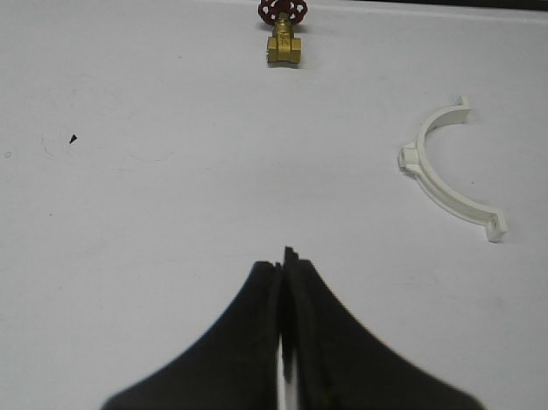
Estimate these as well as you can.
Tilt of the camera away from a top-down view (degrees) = 31
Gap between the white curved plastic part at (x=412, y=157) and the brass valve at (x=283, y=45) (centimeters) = 14.1
